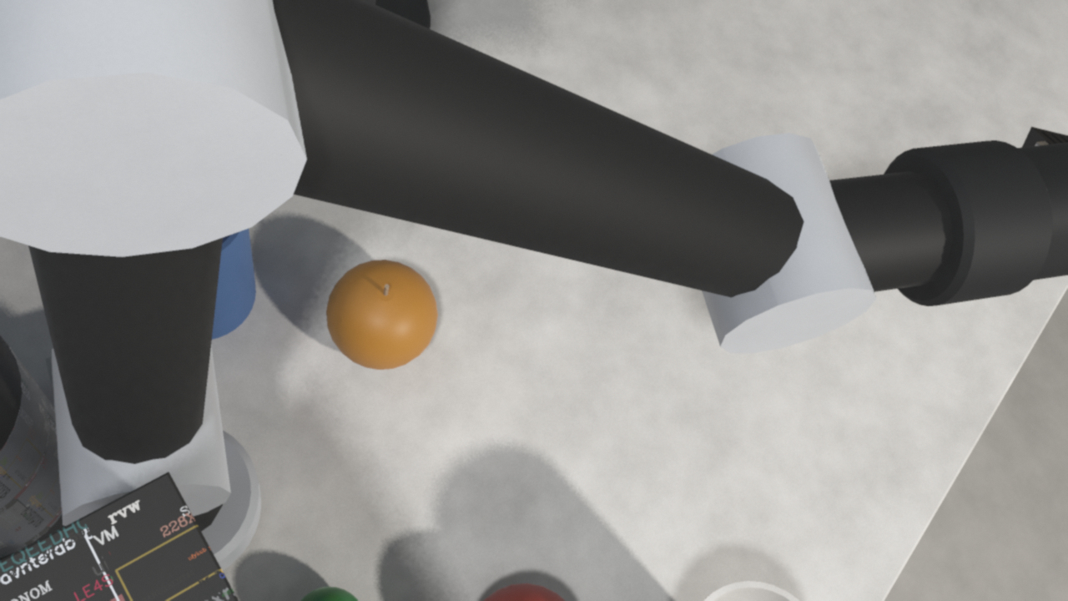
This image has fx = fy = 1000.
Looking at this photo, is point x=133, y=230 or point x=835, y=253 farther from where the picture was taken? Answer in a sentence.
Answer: Depth comparison of point x=133, y=230 and point x=835, y=253: the farther is point x=835, y=253.
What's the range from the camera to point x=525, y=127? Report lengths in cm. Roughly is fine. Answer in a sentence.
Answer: The camera depth at point x=525, y=127 is 26 centimetres.
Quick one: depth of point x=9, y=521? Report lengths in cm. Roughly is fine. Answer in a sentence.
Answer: Along the camera's viewing axis, point x=9, y=521 is 46 centimetres out.
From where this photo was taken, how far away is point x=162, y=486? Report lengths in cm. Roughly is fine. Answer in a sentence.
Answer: The photo places point x=162, y=486 at a depth of 28 centimetres.
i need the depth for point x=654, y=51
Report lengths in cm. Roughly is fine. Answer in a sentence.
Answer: Measured from the camera, point x=654, y=51 is 76 centimetres away.
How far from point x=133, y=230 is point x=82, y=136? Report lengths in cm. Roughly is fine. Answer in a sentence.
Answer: A string stretched from point x=82, y=136 to point x=133, y=230 would measure 4 centimetres.
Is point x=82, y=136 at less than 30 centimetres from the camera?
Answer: yes
